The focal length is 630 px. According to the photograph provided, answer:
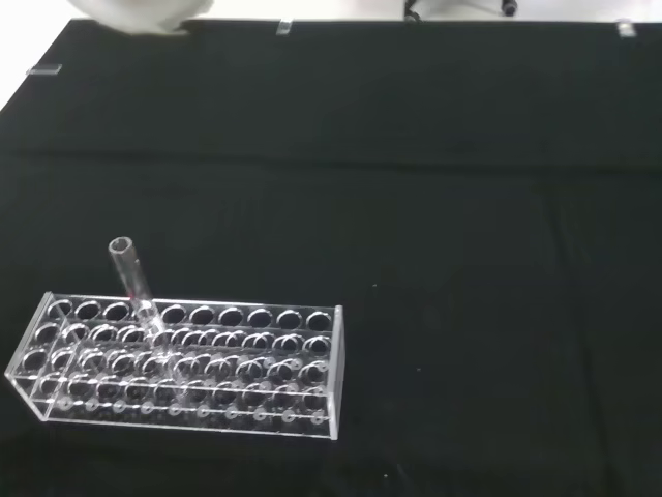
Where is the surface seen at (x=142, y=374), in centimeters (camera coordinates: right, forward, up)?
(-16.1, 53.2, -10.5)

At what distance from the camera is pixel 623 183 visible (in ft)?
2.328

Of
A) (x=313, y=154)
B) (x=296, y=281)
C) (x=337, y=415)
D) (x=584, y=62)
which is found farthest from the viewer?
(x=584, y=62)

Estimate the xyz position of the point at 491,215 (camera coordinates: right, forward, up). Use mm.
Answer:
(170, 681, 36)

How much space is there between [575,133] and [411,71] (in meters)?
0.239

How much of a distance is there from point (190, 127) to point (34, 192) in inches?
7.82

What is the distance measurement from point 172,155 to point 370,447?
440 millimetres

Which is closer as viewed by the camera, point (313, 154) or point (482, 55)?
point (313, 154)

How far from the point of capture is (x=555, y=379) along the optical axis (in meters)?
0.543

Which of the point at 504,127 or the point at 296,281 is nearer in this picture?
the point at 296,281

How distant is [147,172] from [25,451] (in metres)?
0.348

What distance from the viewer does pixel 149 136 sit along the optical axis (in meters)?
0.796

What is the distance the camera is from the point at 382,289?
61.5 cm

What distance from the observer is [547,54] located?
2.947 feet

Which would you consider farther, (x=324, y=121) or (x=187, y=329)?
(x=324, y=121)

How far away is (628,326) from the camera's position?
1.896 feet

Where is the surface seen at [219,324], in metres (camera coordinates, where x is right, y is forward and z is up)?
(-0.097, 0.537, -0.064)

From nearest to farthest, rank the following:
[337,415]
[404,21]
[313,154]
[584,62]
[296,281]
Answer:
[337,415] < [296,281] < [313,154] < [584,62] < [404,21]

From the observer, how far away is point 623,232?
25.94 inches

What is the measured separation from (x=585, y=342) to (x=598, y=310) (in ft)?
0.135

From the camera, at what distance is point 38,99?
33.78 inches

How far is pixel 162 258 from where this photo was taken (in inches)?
25.71

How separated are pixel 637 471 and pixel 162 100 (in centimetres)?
69.2
